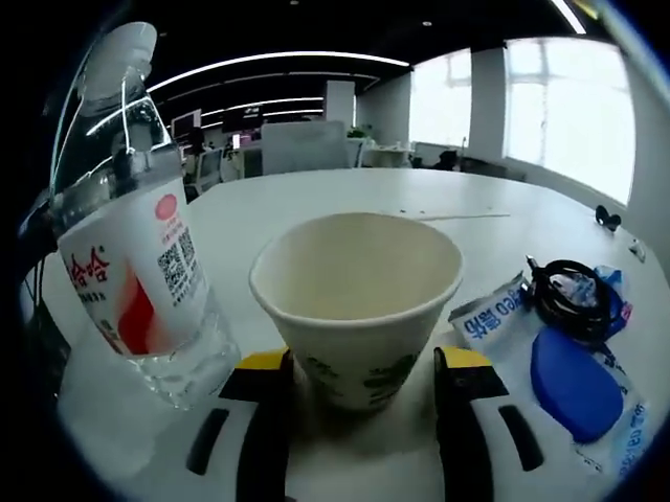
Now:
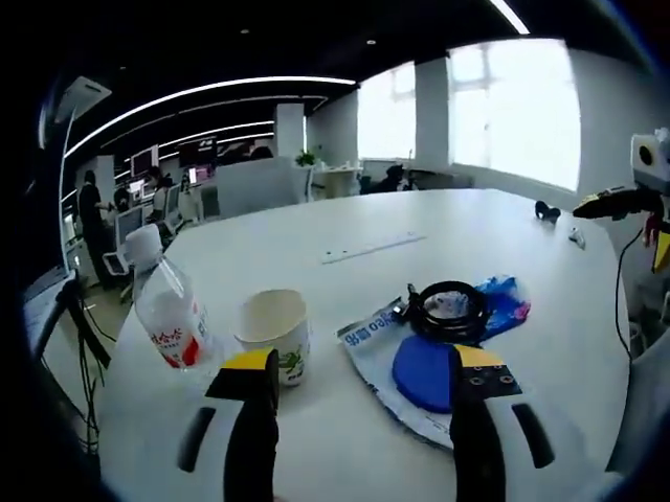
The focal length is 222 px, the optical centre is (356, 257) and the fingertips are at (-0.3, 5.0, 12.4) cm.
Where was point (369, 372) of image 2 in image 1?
[506, 379]
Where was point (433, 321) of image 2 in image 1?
[568, 309]
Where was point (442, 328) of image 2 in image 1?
[585, 320]
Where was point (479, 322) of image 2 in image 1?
[606, 317]
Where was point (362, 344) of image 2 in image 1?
[492, 335]
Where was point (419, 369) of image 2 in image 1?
[565, 378]
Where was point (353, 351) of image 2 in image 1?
[479, 346]
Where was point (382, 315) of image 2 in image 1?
[510, 293]
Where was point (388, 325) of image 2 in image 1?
[517, 309]
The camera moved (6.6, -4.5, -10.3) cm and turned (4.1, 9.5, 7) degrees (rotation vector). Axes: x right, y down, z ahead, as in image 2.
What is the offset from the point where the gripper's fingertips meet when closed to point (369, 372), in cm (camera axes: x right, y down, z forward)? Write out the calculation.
Match in image 1: (506, 379)
Lens distortion: too large to triangulate
Depth by eye: about 20.0 cm
Right of the camera: about 1.2 cm
Down from the camera: about 11.5 cm
From the fingertips = (right, down, depth) - fingertips = (1.2, 11.5, 20.0) - (-0.3, 5.0, 12.4) = (1.5, 6.5, 7.6) cm
Would the fingertips close on that exact spot? no
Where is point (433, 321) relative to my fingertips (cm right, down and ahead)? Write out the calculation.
Match in image 1: (568, 309)
Lens distortion: too large to triangulate
Depth by eye: about 24.3 cm
Right of the camera: about 9.0 cm
Down from the camera: about 7.5 cm
From the fingertips = (right, down, depth) - fingertips = (9.0, 7.5, 24.3) - (-0.3, 5.0, 12.4) = (9.3, 2.5, 11.9) cm
Would the fingertips close on that exact spot? no
